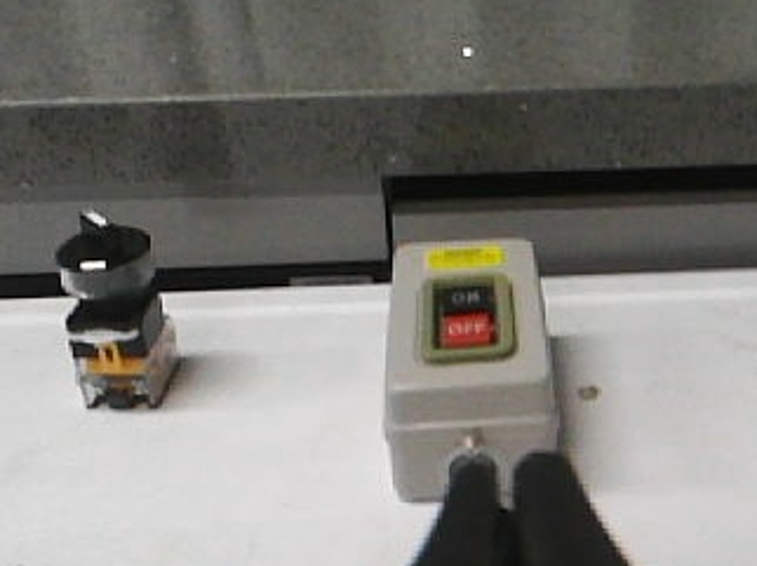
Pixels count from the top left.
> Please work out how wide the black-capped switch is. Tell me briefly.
The real-world width of the black-capped switch is close to 1.4 in.
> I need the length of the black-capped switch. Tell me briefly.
Tip to tip, the black-capped switch measures about 3.0 in.
